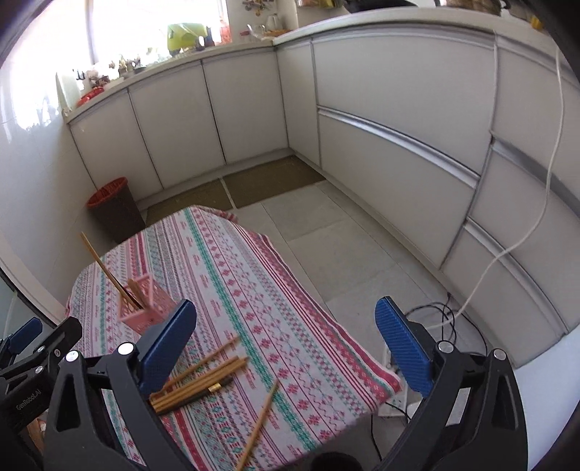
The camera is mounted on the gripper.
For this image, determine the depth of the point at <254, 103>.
Maybe 106.3cm.
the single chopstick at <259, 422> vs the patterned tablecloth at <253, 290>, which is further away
the patterned tablecloth
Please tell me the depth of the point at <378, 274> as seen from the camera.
Depth: 69.3cm.
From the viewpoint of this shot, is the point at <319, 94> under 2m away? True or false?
true
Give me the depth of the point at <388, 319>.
Looks like 9.4cm.
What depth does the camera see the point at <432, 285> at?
62.2cm or so.
